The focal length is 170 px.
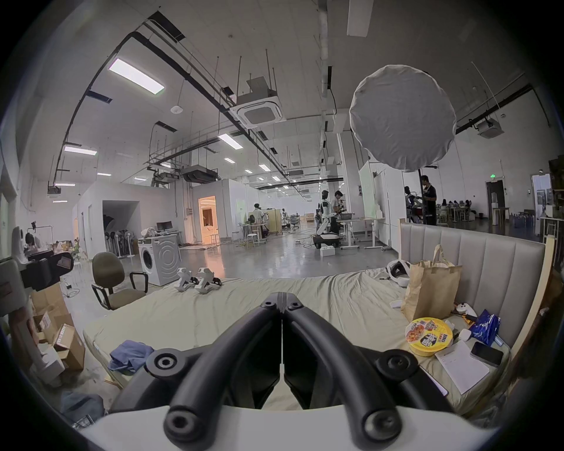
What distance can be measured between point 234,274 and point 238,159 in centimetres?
705.1

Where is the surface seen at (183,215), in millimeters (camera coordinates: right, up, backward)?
(-4824, 528, -7243)

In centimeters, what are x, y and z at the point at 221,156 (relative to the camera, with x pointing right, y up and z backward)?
(-330.2, 376.3, -817.3)

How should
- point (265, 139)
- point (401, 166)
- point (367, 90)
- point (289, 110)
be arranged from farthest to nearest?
point (265, 139), point (289, 110), point (401, 166), point (367, 90)

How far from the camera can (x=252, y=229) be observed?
6.833 metres

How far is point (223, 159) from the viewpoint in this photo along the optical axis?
8.292m

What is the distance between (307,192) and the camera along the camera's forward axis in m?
7.877

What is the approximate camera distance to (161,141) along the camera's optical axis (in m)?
5.871

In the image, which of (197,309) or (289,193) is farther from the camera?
(289,193)

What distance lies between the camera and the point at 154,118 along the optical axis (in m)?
4.203

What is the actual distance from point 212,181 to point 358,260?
7.449m

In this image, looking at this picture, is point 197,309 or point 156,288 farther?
point 156,288

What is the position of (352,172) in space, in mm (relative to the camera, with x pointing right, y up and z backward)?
(2694, 2049, -5854)

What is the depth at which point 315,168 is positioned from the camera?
8.024 m

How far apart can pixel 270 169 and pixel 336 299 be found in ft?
26.153

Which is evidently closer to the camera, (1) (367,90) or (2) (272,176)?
(1) (367,90)

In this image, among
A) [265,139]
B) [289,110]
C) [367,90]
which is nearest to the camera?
[367,90]

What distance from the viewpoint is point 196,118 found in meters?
5.192

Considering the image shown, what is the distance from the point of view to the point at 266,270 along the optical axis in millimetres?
3165

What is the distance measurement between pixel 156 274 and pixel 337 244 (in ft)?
13.477

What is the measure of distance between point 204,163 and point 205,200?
73.88 inches

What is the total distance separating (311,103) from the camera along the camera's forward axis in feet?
17.331

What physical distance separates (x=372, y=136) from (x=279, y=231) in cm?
682.9
